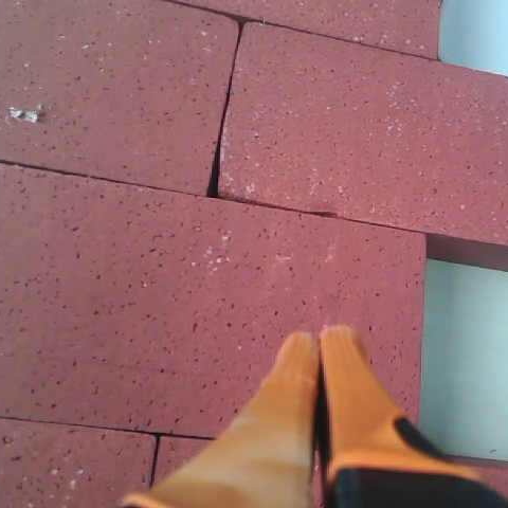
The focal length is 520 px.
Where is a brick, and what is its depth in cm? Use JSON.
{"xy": [201, 307], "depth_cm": 26.6}
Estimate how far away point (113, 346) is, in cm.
25.3
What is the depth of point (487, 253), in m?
0.326
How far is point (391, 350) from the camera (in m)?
0.277
